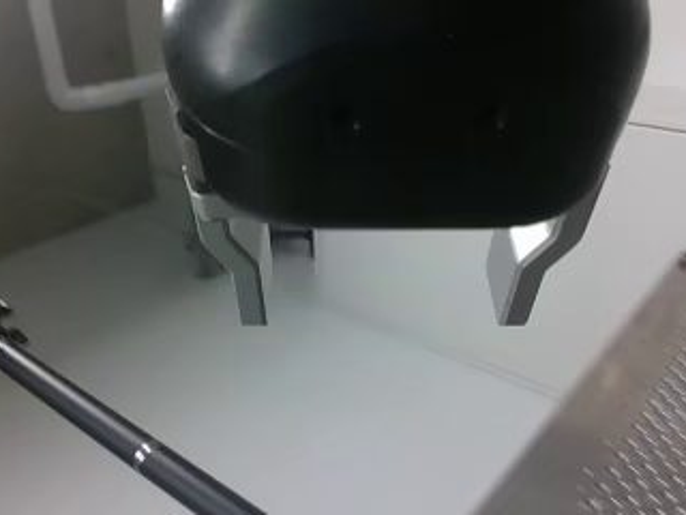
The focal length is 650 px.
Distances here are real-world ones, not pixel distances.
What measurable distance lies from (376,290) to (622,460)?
4.330 feet

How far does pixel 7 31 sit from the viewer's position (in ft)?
6.661

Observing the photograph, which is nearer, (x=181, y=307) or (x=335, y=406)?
(x=335, y=406)

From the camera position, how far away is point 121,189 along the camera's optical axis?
2.542 m

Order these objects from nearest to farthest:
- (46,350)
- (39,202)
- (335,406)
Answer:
(335,406)
(46,350)
(39,202)

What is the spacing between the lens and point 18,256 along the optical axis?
231.3cm

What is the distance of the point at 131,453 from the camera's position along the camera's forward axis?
1.786ft

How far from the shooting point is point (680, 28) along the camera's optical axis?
1120mm

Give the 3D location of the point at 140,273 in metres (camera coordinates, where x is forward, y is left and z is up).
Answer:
(2.190, 0.683, -0.054)

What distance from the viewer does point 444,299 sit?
166.4cm

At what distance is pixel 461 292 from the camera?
5.312 ft

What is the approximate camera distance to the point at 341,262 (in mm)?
1857

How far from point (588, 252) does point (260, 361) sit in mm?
873

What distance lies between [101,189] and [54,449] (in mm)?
1263

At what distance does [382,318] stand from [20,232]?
4.406 feet

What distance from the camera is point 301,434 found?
4.882ft

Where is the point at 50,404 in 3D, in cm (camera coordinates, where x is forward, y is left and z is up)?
(61.4, 27.8, -14.0)

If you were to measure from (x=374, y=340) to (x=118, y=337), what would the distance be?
0.730 m

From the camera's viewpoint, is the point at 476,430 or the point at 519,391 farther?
the point at 519,391

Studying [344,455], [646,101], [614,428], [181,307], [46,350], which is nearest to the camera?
[614,428]

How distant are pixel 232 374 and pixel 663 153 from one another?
1.117m

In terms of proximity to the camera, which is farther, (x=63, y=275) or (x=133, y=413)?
(x=63, y=275)

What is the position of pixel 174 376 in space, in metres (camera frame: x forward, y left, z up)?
(1.697, 0.442, -0.313)
